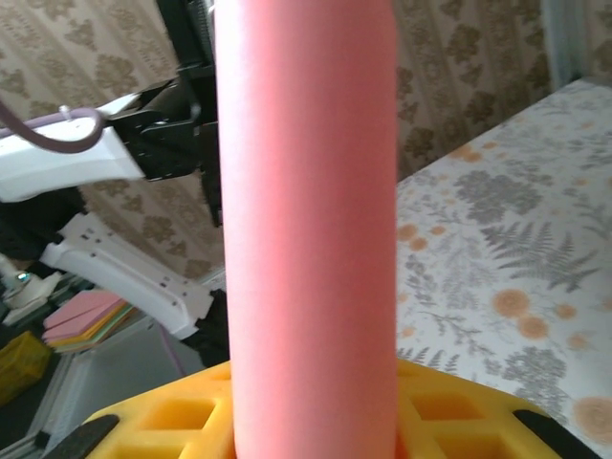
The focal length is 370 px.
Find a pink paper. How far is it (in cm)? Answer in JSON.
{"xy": [307, 67], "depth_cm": 4.6}
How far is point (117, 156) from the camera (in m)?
0.29
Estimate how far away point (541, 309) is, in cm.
43.1
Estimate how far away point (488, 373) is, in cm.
40.9
